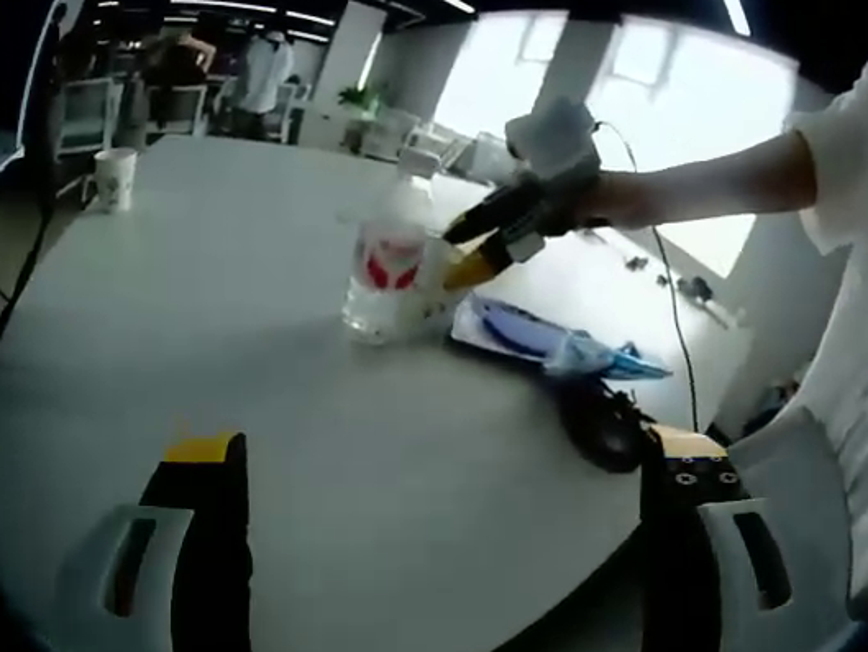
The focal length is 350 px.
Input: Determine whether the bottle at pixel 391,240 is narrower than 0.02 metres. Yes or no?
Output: no
